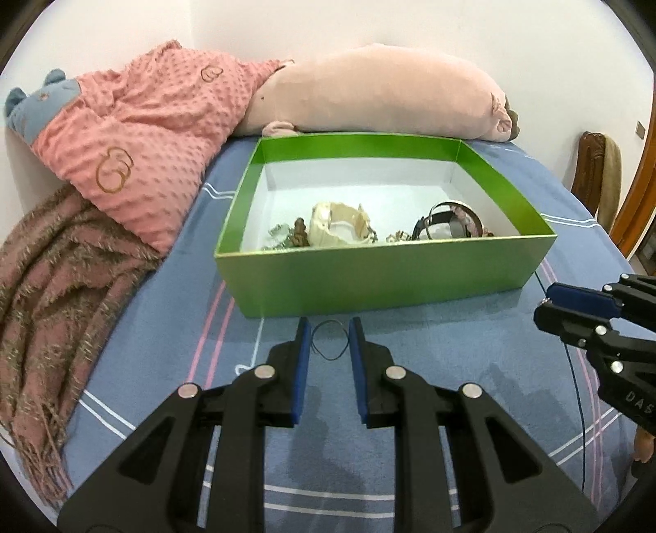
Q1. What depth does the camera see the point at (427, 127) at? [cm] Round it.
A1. Somewhere near 45cm.

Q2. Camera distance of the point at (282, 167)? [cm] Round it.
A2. About 31cm from the camera.

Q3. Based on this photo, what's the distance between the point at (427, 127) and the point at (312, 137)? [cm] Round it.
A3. Close to 31cm.

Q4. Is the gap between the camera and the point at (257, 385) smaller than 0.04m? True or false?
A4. false

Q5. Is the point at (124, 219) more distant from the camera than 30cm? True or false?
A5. false

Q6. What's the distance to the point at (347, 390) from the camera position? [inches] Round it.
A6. Around 6in.

